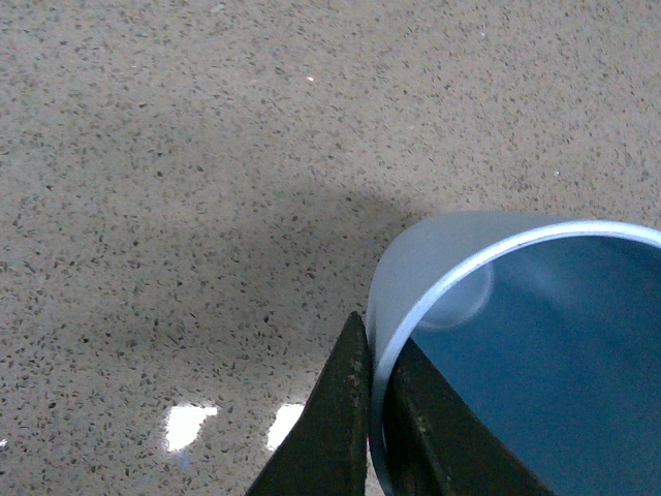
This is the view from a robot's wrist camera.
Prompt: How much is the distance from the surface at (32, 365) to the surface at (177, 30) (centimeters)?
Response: 16.9 cm

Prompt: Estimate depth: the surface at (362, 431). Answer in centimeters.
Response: 6.5 cm

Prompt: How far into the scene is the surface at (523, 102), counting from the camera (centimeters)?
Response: 24.1 cm

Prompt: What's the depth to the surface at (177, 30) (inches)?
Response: 8.1 in

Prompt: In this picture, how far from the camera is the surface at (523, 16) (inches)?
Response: 9.9 in

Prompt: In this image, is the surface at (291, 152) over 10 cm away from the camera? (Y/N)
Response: Y

